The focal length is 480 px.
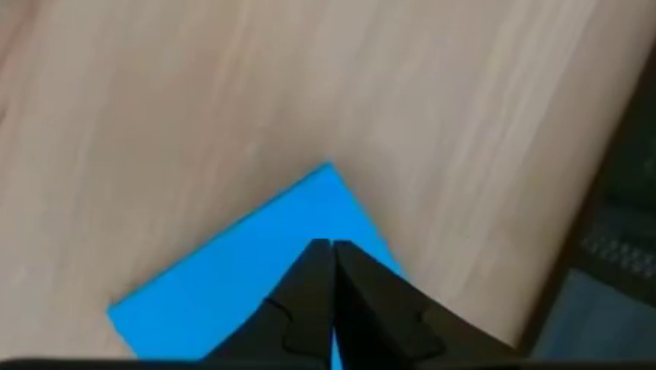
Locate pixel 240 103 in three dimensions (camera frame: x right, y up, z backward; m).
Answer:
(-0.024, 0.022, -0.130)

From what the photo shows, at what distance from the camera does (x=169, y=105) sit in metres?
0.126

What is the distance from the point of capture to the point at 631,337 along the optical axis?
0.522ft

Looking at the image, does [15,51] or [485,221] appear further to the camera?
[485,221]

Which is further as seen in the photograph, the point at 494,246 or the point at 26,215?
the point at 494,246

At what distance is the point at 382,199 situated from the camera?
14.3 cm

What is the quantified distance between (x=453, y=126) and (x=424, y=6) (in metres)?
0.035

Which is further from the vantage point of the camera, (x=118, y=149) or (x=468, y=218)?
(x=468, y=218)

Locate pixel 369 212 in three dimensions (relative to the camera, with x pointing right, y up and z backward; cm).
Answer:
(1.2, -0.8, -14.3)

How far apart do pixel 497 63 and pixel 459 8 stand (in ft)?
0.063

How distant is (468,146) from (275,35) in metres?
0.065

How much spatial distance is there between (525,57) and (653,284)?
6.9 cm

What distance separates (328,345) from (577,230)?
4.75 inches

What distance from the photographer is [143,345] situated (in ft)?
0.431

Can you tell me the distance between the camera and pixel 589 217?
0.154 m

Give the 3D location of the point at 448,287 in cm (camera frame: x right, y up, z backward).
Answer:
(3.6, -3.1, -15.2)

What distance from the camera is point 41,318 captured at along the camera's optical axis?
130mm

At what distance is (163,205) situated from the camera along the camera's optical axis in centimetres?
13.1

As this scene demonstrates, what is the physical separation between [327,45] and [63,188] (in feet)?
0.269

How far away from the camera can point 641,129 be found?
14.7 cm

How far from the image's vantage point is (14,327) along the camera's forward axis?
0.422 ft
